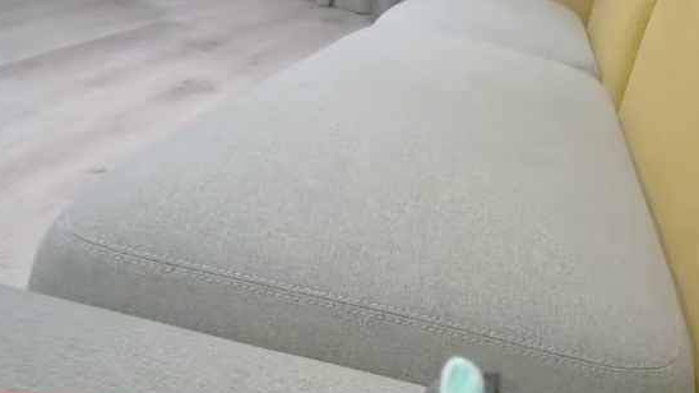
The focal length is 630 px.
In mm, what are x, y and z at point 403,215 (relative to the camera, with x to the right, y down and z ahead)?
(48, 16, 569)

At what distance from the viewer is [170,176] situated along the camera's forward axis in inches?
23.60

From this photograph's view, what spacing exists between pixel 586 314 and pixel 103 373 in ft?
1.15

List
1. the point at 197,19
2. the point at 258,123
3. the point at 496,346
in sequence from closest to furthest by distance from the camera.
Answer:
the point at 496,346 < the point at 258,123 < the point at 197,19

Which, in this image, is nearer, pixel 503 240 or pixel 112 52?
pixel 503 240

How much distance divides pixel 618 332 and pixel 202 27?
2548mm

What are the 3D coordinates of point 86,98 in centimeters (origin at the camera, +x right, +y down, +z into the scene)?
(-66.3, -23.3, 185.0)

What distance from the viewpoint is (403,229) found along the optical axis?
21.63 inches

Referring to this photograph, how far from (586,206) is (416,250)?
0.809ft

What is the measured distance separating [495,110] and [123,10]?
7.429 feet

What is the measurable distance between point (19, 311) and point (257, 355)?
0.13 meters

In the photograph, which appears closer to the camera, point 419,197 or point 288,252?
point 288,252

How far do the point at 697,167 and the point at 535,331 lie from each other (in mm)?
372

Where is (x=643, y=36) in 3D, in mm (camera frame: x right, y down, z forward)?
(634, -350, 1385)

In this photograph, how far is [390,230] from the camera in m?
0.54

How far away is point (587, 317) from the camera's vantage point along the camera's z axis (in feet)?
1.58

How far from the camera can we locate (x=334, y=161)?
645 mm

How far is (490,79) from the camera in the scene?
3.497 feet

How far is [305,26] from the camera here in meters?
3.13

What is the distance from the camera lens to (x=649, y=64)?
3.830ft

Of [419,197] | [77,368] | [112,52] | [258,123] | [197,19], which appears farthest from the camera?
[197,19]

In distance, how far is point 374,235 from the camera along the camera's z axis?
0.54m

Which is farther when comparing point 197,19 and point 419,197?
point 197,19
